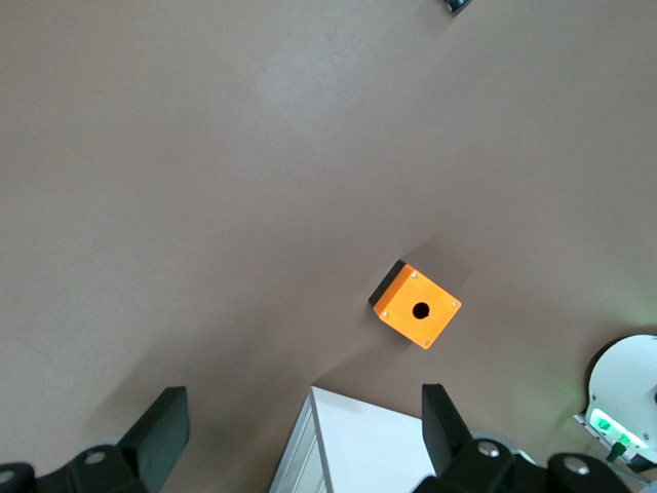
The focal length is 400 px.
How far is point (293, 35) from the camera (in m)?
0.458
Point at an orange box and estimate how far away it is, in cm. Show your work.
Pixel: (409, 302)
Opposite edges: (382, 281), (444, 328)
Apparent size = √((444 - 382)² + (328 - 281)²) = 78 px
Real size ≈ 9.5 cm
Distance = focal length · real size / apparent size = 400 · 9.5 / 78 = 48.7 cm
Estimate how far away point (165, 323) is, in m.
0.502
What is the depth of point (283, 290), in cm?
51.3
